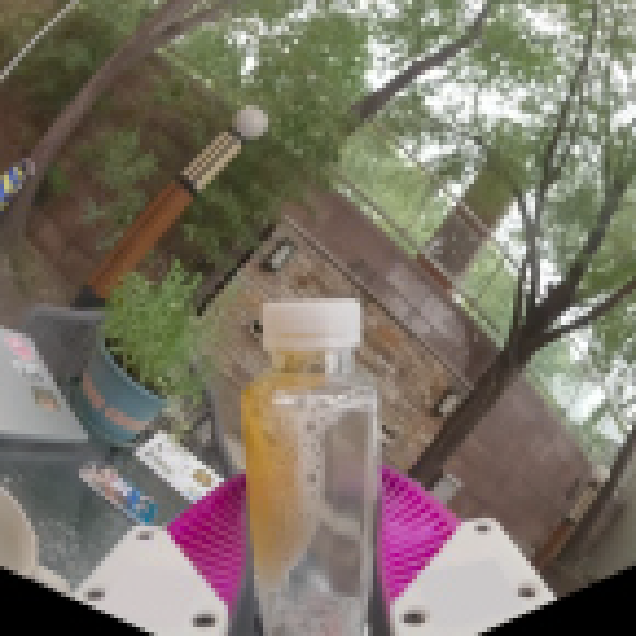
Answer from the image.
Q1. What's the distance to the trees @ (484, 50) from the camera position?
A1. approx. 9.2 feet

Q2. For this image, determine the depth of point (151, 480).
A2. approx. 1.7 feet

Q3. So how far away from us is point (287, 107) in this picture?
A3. approx. 9.1 feet

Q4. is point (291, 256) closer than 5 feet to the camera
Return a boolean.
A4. false

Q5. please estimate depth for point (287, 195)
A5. approx. 9.3 feet

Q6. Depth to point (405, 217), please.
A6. approx. 10.9 feet

